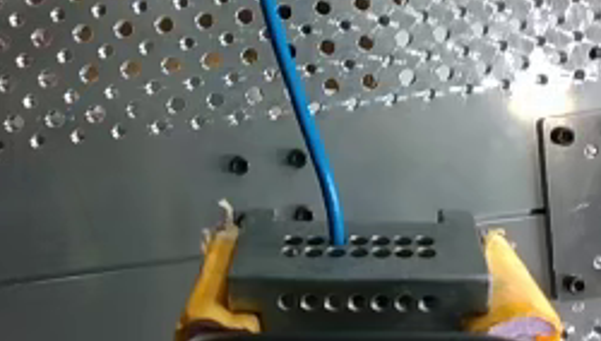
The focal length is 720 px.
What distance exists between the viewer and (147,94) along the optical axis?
0.371 m

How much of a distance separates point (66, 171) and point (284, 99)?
0.117 meters

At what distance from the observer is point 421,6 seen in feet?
1.202

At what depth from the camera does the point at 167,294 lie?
386mm

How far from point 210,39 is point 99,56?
5.5 cm

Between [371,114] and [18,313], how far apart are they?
8.25 inches

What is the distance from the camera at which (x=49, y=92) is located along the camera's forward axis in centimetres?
37.1

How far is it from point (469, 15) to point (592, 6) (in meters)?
0.065

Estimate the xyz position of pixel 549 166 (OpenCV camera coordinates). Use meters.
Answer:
(0.131, -0.002, 0.374)

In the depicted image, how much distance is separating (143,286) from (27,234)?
0.064m

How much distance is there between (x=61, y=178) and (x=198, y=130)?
0.073m

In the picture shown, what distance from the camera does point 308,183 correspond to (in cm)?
37.8

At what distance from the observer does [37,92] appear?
37.0 centimetres

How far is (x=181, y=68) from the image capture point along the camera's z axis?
14.55 inches

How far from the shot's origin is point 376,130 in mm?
375

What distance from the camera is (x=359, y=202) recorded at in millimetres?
381

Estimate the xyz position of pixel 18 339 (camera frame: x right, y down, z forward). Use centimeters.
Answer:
(-14.6, 8.8, 38.8)

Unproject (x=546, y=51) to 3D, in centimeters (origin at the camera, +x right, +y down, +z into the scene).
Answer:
(12.9, -6.2, 37.0)
